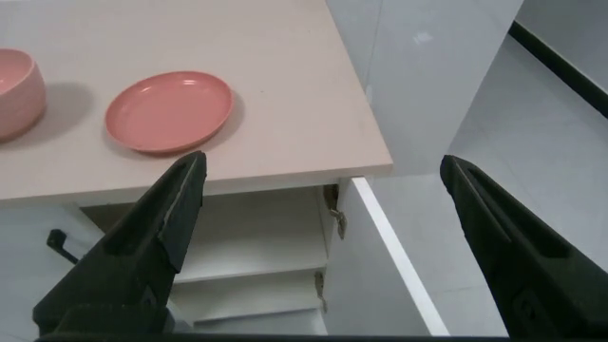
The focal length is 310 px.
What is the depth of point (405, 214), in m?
1.238
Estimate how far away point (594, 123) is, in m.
1.627
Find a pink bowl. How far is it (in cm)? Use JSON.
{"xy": [22, 84], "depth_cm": 37.9}
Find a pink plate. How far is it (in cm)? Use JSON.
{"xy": [167, 113], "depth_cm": 45.3}
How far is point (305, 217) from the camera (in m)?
0.774
